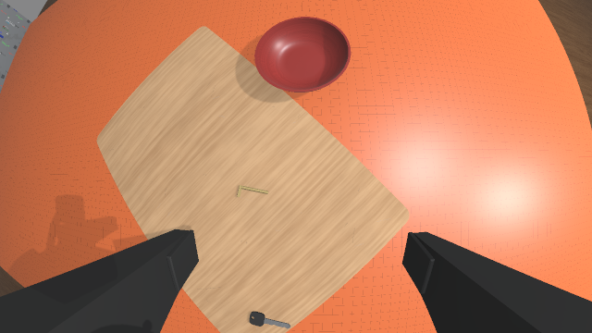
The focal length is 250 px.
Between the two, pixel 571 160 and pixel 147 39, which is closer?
pixel 571 160

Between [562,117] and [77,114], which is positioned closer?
[562,117]

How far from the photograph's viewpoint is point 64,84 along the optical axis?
0.400 meters

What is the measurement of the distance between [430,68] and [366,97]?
0.361ft

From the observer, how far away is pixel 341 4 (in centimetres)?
33.7

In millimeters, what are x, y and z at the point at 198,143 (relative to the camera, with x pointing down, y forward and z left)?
(-30, 316, 129)

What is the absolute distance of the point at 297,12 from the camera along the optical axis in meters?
0.342

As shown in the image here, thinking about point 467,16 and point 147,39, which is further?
point 147,39

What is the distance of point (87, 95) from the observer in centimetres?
37.4

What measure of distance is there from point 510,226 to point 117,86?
663 millimetres

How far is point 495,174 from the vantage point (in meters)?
0.263

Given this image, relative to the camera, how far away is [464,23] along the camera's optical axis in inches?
12.16

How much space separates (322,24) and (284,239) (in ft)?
0.912

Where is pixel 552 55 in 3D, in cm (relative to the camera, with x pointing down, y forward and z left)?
(-22.2, 27.8, -51.1)

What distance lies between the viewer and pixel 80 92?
380 mm

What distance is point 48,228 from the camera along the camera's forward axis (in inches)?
13.11

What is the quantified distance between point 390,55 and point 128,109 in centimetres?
41.4
